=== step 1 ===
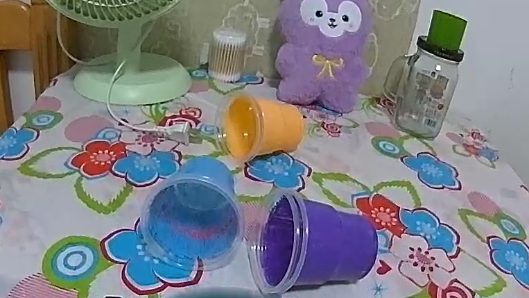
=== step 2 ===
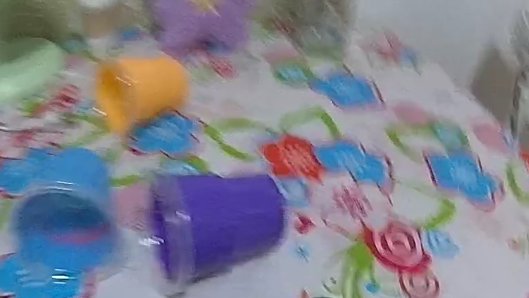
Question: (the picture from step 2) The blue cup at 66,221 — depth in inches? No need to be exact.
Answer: 12

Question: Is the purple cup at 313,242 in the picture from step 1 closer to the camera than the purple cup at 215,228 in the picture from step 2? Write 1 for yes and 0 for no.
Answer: 0

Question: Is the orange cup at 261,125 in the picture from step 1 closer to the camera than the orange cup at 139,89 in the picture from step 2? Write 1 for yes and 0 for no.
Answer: 0

